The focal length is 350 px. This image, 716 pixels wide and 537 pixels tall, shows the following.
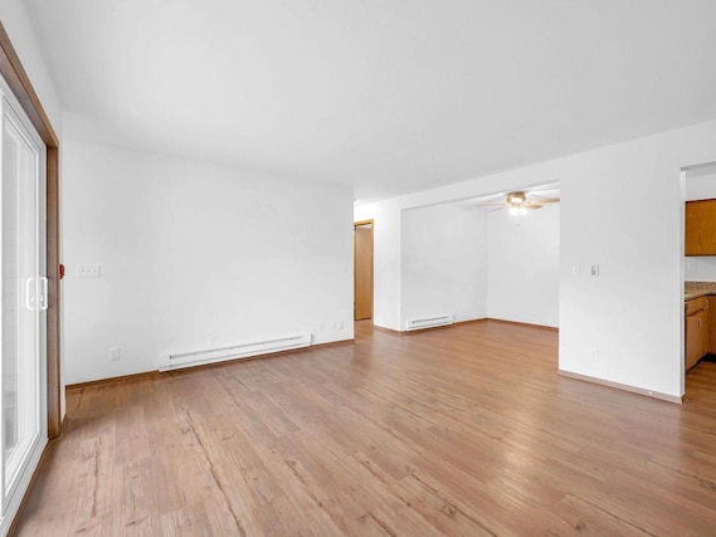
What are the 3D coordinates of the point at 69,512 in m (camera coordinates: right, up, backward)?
(-1.45, -1.23, -1.82)

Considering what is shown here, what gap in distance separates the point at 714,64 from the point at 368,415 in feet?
10.7

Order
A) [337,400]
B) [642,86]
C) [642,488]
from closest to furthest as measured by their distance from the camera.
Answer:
[642,488]
[642,86]
[337,400]

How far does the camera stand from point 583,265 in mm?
3615

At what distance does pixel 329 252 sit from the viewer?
17.2ft

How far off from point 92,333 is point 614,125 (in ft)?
17.2

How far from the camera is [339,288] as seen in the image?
534cm

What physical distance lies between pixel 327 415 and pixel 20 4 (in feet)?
9.87

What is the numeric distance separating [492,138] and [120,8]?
2.83m

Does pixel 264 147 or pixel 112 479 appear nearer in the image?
pixel 112 479

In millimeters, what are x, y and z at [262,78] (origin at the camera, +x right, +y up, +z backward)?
(-611, 1221, -2271)

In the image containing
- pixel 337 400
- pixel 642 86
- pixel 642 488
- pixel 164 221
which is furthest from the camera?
pixel 164 221

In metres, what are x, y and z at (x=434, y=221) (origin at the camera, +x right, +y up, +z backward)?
(1.47, 0.89, -6.64)

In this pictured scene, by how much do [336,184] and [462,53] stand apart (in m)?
3.38

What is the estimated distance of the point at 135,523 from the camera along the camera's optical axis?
5.65ft

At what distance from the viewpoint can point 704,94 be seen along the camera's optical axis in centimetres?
236

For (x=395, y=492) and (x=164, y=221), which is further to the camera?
(x=164, y=221)

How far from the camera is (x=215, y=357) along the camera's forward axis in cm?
426

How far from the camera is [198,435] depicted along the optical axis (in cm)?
258

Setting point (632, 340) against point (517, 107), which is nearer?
point (517, 107)

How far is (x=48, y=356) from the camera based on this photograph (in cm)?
242

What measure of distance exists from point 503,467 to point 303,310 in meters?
3.39

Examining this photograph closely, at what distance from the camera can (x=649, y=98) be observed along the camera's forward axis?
2417 mm
